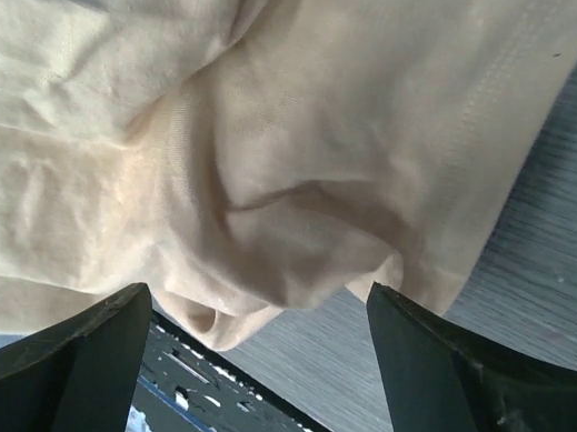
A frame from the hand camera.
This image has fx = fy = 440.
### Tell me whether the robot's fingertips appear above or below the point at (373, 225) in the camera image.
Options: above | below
below

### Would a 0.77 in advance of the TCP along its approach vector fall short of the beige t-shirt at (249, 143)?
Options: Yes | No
Yes

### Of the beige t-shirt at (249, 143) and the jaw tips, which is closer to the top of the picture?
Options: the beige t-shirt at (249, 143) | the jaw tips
the beige t-shirt at (249, 143)

